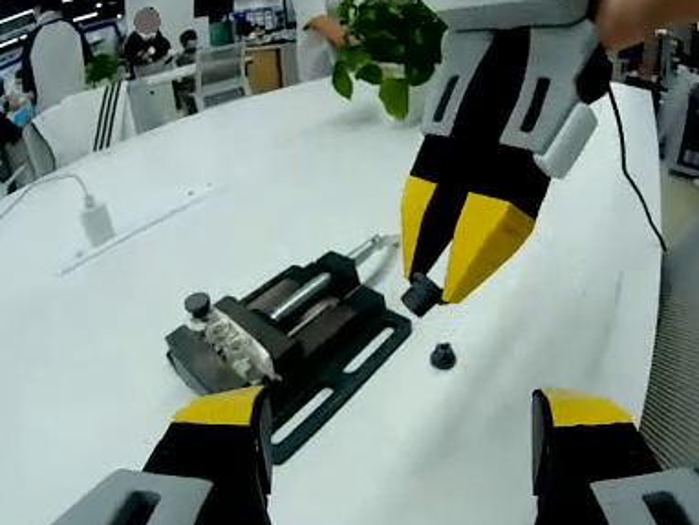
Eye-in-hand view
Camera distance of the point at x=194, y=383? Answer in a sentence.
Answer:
I'd say 0.234 m.
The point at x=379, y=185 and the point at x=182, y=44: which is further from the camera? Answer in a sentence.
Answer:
That would be the point at x=182, y=44.
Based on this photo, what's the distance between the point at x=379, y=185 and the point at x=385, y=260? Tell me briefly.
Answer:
Close to 0.177 m.
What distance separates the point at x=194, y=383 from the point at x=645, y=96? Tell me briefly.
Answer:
Around 1.699 m.
